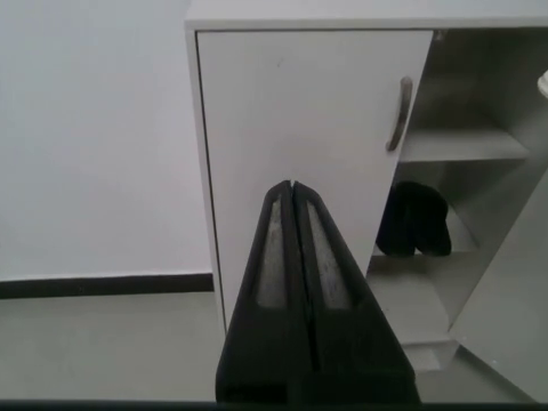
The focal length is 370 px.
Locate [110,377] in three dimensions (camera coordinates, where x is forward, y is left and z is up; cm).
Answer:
(87.5, 38.8, -40.8)

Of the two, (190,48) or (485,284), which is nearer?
(190,48)

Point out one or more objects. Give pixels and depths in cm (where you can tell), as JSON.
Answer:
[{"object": "cabinet", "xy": [296, 14]}, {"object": "grey floor", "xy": [69, 354], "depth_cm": 90.9}, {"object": "white wall", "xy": [47, 103], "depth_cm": 68.5}, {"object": "shelf", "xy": [465, 145], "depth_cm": 60.6}, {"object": "slim metal handle", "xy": [403, 112], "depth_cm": 44.2}]

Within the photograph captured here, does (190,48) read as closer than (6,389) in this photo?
Yes

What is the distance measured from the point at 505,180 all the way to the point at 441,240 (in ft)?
0.497

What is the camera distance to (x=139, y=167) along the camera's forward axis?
78.8 cm

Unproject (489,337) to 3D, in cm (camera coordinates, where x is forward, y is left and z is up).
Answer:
(74.2, -42.0, -25.8)

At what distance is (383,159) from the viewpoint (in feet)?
1.612

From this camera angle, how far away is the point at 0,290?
98.1 centimetres

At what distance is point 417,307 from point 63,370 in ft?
2.797

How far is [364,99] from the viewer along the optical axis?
434 millimetres

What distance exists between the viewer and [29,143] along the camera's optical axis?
731 millimetres

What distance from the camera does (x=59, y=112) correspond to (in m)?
0.698

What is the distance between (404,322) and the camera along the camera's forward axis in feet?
2.796

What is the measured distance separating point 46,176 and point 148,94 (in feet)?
0.998

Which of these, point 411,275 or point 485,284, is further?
point 411,275

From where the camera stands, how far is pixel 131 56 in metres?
0.648

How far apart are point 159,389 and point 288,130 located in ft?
2.354
